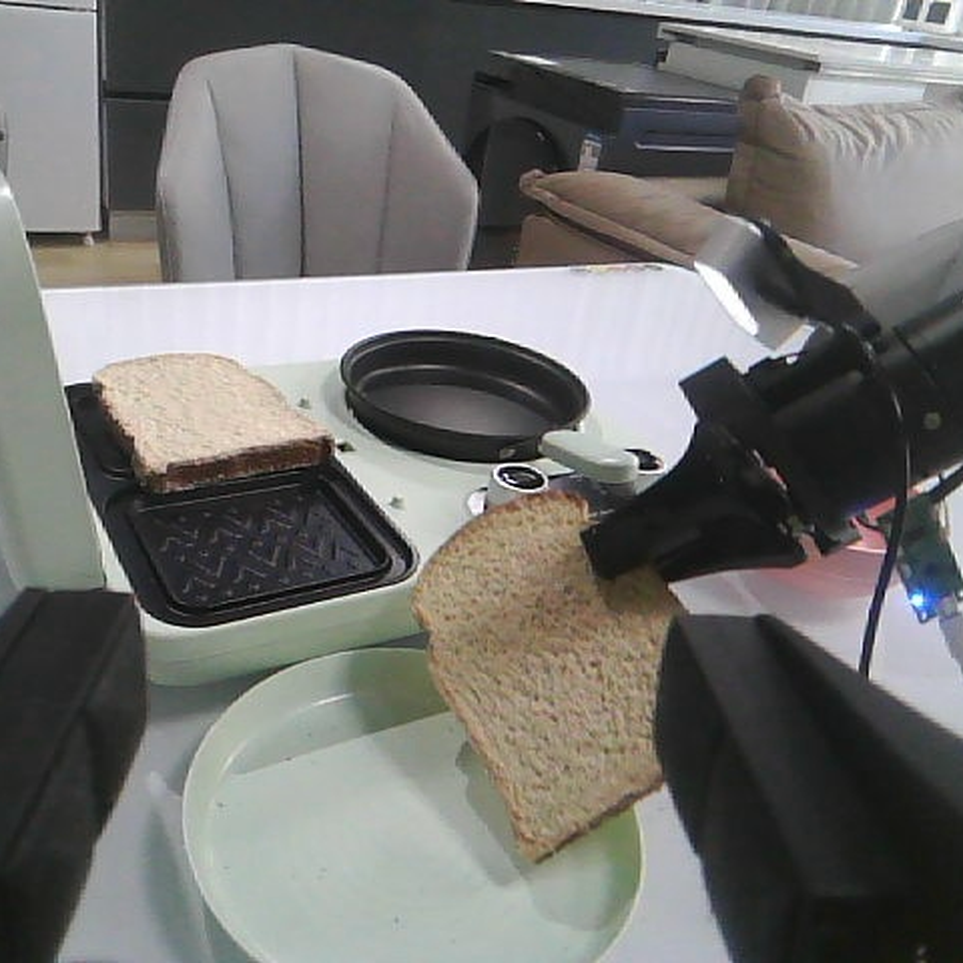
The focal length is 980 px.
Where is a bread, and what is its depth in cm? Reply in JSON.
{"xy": [542, 667], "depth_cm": 39.1}
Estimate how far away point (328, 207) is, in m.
1.486
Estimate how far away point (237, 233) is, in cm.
142.5
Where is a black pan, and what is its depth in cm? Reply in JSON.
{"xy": [458, 396], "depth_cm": 67.3}
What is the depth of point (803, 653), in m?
0.094
